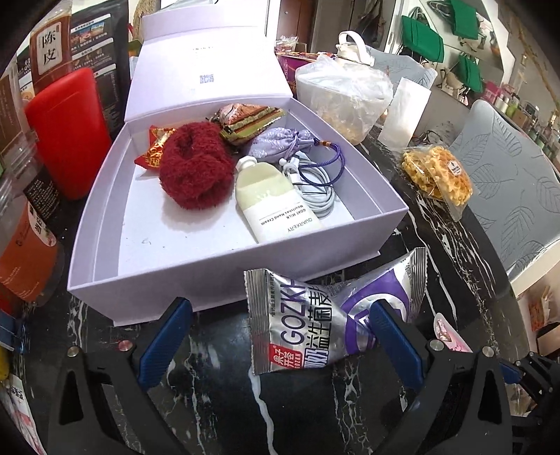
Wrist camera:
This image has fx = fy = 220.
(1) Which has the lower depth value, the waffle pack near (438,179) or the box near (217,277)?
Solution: The box.
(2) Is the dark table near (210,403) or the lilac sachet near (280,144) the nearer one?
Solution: The dark table.
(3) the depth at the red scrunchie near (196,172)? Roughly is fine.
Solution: Roughly 149 mm.
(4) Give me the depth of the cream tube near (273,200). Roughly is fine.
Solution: Roughly 171 mm.
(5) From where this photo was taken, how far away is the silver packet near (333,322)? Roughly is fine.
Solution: Roughly 103 mm.
